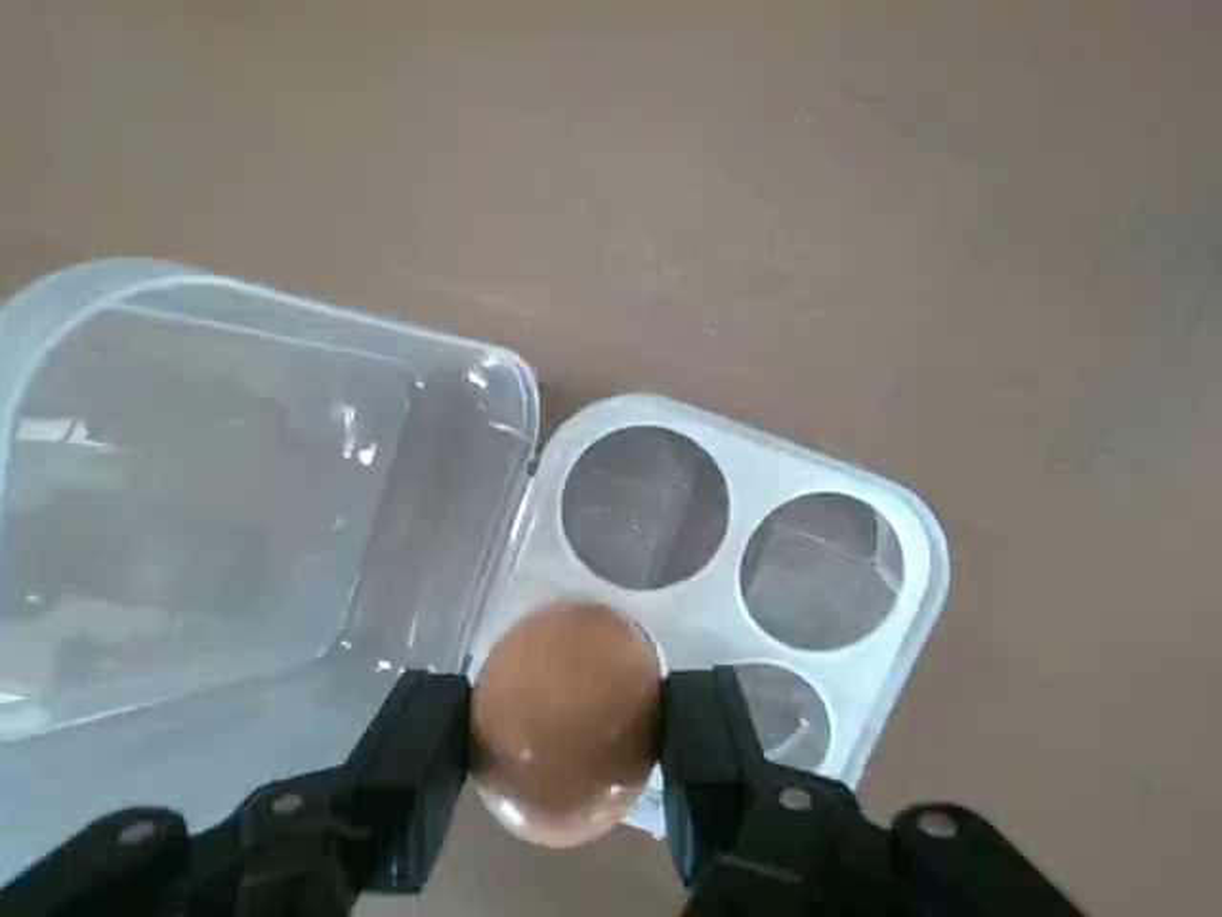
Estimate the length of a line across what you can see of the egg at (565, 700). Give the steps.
True span ~ 4.2 cm
Opposite edges: (558, 847), (571, 601)
Span in the image = sqrt((571 - 558)**2 + (847 - 601)**2) = 246 px
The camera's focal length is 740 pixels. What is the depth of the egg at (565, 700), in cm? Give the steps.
Depth = focal length * true span / span in the image = 740 * 4.2 / 246 = 12.6 cm
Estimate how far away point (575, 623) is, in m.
0.13
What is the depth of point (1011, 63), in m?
0.19
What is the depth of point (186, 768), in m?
0.14
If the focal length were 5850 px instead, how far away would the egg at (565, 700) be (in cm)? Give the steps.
Depth = focal length * true span / span in the image = 5850 * 4.2 / 246 = 99.9 cm
